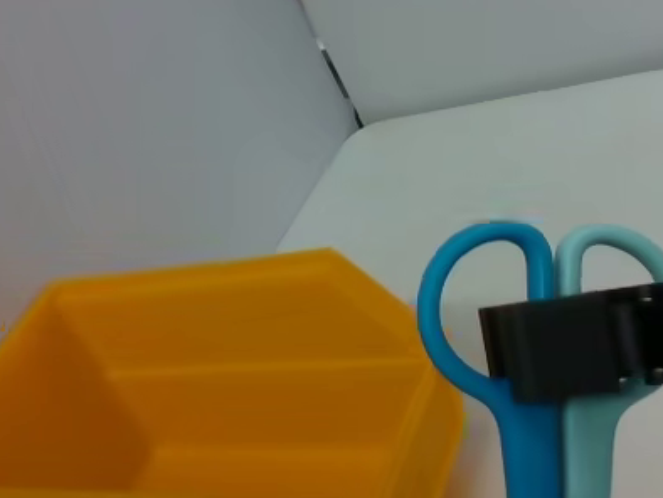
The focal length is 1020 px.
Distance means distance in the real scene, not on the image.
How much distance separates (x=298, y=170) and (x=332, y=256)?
310mm

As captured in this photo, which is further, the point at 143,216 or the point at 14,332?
the point at 143,216

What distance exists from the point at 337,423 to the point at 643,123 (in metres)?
0.287

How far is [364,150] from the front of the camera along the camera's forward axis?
0.786 m

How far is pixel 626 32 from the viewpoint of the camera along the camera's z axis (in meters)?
0.694

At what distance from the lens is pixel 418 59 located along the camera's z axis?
770 mm

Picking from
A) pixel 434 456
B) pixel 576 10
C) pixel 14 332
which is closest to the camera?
pixel 434 456

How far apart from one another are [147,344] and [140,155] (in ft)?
0.451

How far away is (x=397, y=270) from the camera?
0.639 metres

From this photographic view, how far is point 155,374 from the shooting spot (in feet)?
1.805

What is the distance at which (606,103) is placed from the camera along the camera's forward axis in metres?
0.685

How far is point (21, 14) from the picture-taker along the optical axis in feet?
1.808

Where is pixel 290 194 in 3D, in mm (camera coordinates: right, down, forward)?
(-30, -40, 747)

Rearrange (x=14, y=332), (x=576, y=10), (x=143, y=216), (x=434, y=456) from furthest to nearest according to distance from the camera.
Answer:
(x=576, y=10) → (x=143, y=216) → (x=14, y=332) → (x=434, y=456)

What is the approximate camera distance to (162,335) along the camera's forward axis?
1.729 feet

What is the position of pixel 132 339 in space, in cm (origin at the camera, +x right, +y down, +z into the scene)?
(-10.4, 4.7, 53.9)

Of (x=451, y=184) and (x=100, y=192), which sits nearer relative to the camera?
(x=100, y=192)

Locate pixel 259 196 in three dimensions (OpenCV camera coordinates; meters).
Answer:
(-0.050, -0.037, 0.716)

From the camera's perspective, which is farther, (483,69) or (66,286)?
(483,69)

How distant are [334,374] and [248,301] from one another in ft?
0.176

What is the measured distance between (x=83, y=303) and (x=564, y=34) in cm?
38.5

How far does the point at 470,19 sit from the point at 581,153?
0.144m

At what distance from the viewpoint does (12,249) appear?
0.536 m
